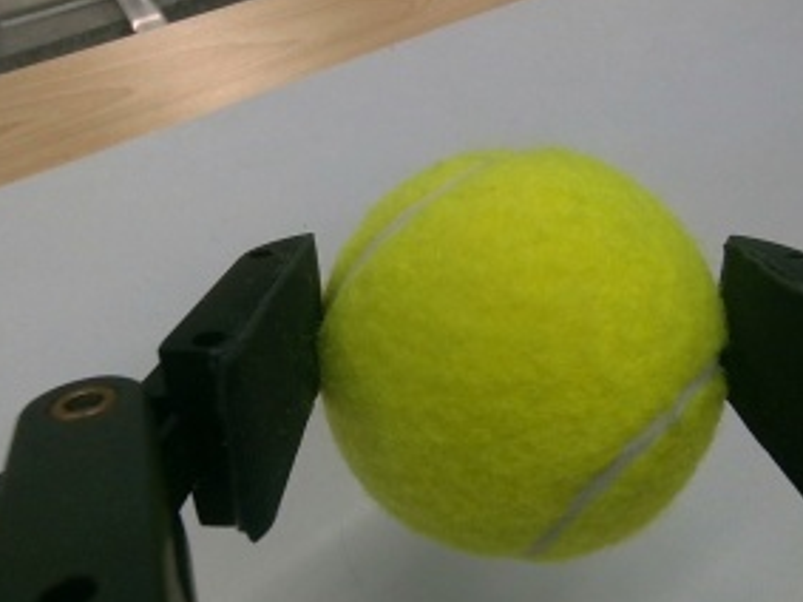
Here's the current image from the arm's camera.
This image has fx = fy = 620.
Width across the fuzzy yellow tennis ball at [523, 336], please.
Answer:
around 2.6 inches
